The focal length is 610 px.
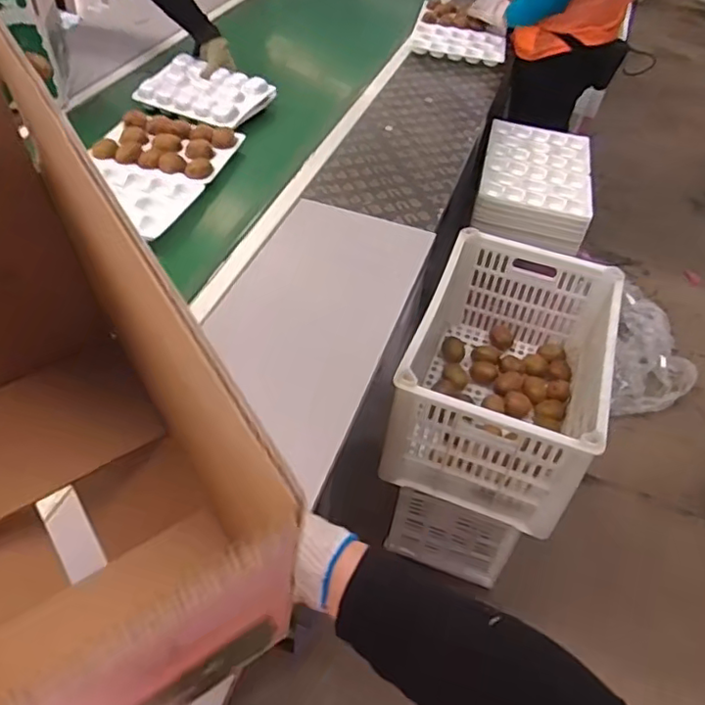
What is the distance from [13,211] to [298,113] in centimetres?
135.2

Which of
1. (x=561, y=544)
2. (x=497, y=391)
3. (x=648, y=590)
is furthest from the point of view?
(x=561, y=544)

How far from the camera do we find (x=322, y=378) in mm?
972

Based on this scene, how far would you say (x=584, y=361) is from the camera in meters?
1.416

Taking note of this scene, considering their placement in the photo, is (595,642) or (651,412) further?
(651,412)

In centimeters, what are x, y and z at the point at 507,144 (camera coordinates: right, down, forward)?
(50.9, -68.2, 199.0)

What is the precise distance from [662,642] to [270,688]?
1080 millimetres

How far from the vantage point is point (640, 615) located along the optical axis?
177.3cm

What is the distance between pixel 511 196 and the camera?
1.750 metres

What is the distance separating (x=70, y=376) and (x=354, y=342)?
0.561 meters

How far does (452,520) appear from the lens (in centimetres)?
160.5

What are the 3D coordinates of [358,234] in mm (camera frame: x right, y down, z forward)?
(13, -248, 1275)

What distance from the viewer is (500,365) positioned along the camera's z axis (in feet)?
4.764

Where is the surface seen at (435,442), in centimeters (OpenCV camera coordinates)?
(15.7, 17.0, 115.0)

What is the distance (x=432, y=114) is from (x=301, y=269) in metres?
0.821

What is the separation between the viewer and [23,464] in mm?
567

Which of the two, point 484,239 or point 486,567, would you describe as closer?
point 484,239

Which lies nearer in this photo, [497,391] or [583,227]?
[497,391]

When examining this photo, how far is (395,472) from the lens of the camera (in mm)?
1227

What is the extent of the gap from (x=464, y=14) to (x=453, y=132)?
0.875 metres

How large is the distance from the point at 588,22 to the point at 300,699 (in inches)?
87.16

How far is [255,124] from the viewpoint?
1.566 meters

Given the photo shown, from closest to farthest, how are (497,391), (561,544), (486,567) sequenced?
(497,391), (486,567), (561,544)
